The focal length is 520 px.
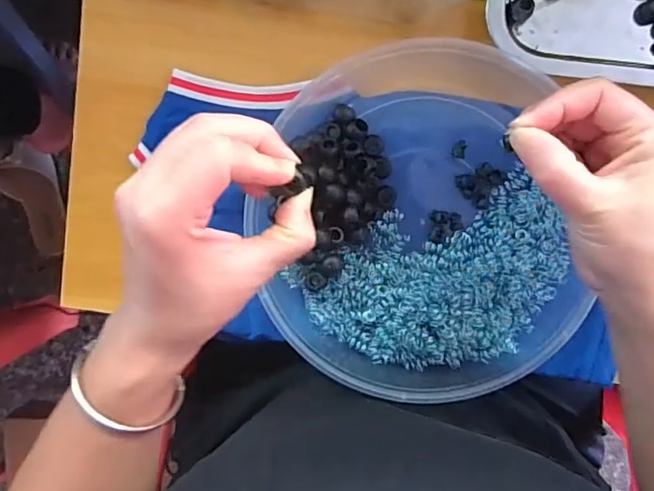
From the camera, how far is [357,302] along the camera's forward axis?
1.184 feet

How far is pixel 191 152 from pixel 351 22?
0.228m

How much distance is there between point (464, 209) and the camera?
35.6cm

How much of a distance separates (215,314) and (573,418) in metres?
0.349

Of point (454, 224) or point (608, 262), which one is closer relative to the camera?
point (608, 262)

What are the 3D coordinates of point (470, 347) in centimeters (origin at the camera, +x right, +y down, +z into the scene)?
(9.8, 7.0, 34.7)

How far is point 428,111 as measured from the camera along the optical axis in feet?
1.148

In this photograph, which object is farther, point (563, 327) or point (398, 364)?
point (398, 364)

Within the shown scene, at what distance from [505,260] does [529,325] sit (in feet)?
0.156

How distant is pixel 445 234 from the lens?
356 mm

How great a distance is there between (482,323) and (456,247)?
0.178ft

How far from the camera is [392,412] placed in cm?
31.8

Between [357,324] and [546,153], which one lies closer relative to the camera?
[546,153]

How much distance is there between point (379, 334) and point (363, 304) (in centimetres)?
2.3

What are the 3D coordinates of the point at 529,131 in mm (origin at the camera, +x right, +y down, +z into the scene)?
(94, -53, 234)

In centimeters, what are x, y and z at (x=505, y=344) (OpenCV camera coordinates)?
(12.2, 6.8, 34.4)

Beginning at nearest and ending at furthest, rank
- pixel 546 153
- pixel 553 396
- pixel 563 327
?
pixel 546 153, pixel 563 327, pixel 553 396

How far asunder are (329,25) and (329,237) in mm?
169

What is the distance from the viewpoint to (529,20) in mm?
345

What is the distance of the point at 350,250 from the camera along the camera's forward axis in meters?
0.361

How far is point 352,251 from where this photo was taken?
1.182 feet

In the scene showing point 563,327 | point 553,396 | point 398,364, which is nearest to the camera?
point 563,327

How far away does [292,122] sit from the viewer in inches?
13.41
